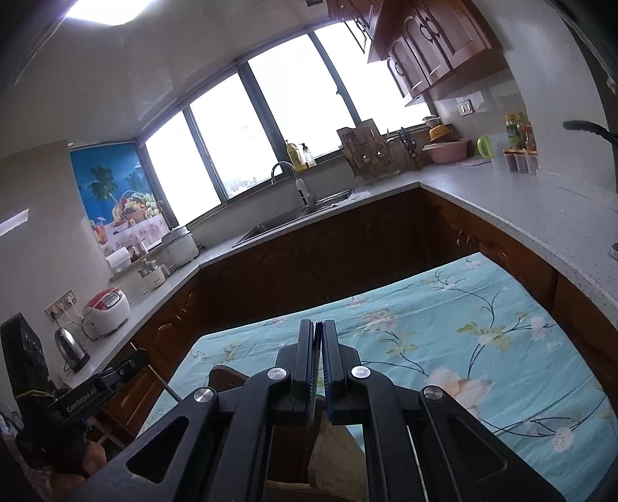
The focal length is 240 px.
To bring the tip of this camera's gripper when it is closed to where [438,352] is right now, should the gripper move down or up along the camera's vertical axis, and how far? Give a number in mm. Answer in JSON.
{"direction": "down", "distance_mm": 79}

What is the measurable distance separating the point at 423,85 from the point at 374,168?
0.596 meters

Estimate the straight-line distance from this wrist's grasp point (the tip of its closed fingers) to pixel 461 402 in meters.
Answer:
0.205

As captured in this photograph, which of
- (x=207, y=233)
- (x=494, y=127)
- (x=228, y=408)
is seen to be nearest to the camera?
(x=228, y=408)

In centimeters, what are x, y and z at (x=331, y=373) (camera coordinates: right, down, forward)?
(0.6, 3.8, 7.7)

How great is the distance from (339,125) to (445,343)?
165.4cm

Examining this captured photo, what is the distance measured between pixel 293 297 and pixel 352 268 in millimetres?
367

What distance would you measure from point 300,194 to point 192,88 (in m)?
1.415

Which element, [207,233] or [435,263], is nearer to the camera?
[435,263]

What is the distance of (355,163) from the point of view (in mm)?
1304

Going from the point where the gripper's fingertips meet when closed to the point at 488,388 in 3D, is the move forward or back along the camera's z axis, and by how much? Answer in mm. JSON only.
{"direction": "forward", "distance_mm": 53}

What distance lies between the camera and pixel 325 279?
123.4 cm

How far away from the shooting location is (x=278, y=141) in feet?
5.203

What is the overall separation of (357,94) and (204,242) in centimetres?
168.5

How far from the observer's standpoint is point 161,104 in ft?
4.521

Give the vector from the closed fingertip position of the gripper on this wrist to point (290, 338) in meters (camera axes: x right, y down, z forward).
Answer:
(-0.044, 0.102, 0.295)

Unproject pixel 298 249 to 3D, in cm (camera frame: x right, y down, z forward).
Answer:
(-7.6, -7.6, 119.9)

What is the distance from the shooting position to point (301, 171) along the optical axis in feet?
4.932

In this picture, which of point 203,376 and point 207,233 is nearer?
point 203,376

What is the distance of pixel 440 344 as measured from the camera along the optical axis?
27.5cm

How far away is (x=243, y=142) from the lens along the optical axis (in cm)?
163.4

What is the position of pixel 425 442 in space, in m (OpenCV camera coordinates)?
(0.032, 0.051, 0.048)

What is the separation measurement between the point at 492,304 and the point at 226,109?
6.730 ft

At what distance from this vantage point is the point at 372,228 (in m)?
1.100

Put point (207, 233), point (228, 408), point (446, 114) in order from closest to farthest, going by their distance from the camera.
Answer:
point (228, 408) → point (446, 114) → point (207, 233)

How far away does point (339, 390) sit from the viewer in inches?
2.77

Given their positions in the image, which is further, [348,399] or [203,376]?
[203,376]
